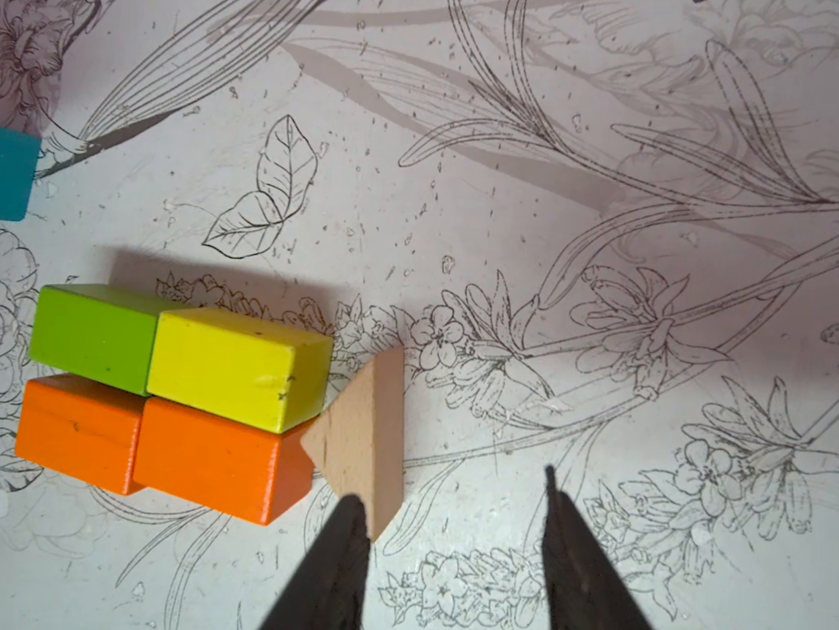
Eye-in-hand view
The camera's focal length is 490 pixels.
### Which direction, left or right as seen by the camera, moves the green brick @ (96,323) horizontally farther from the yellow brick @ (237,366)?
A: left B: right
A

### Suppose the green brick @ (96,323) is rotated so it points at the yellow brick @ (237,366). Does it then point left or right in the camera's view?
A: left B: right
B

